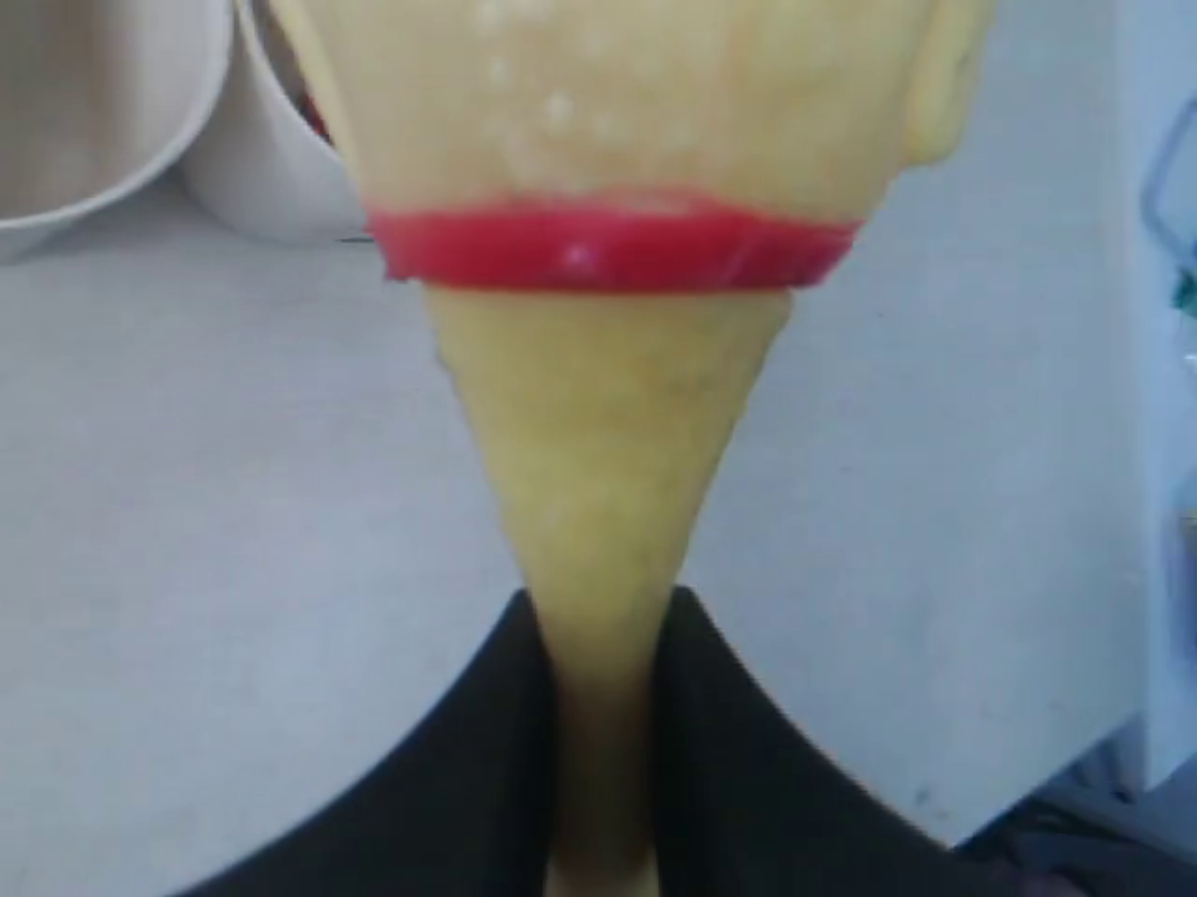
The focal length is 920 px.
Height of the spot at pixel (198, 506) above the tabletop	0 millimeters.
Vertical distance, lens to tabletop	367 millimeters.
